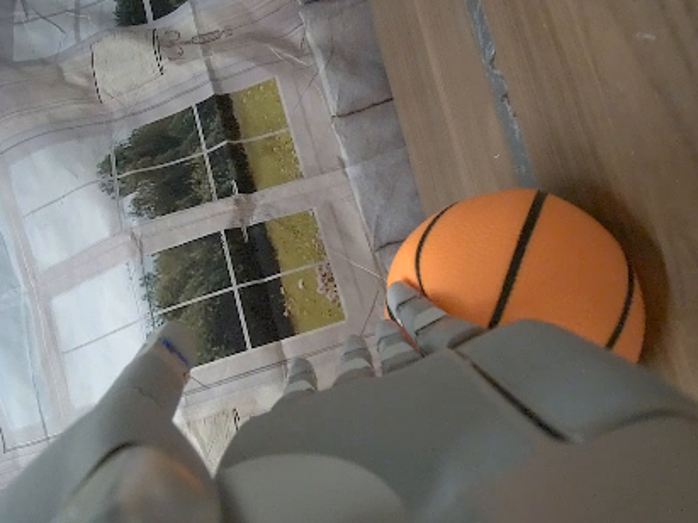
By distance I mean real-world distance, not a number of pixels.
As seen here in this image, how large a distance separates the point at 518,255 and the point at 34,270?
0.633 m

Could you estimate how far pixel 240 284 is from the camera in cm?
47.7

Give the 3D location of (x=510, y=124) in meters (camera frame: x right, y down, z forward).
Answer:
(0.105, -0.083, 0.275)

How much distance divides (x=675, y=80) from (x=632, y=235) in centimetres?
6.2

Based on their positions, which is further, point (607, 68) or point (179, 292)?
point (179, 292)

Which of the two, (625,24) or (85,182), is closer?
(625,24)

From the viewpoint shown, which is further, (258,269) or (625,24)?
(258,269)

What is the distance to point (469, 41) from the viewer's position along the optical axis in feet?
0.995

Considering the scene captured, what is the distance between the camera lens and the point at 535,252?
0.169 meters

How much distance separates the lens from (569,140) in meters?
0.222

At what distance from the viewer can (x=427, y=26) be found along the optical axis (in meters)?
0.379

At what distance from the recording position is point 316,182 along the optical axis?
0.542 meters

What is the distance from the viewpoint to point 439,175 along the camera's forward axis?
1.452 feet

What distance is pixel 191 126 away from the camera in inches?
21.51

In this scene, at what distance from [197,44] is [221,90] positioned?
0.320 ft

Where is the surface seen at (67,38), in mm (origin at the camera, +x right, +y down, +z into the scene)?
(-482, -351, 605)

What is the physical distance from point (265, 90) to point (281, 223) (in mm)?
196

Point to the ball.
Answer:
(518, 265)
